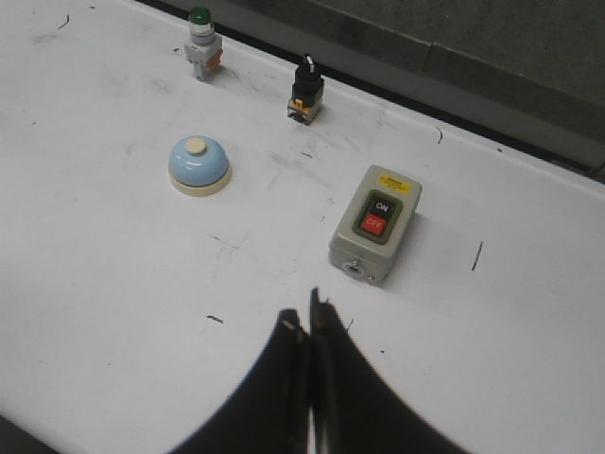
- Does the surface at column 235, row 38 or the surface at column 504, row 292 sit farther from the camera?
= surface at column 235, row 38
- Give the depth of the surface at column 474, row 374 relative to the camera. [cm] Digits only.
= 39.4
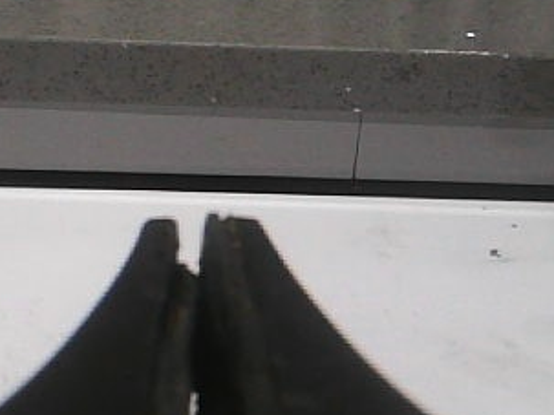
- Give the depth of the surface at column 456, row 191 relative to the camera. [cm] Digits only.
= 57.7
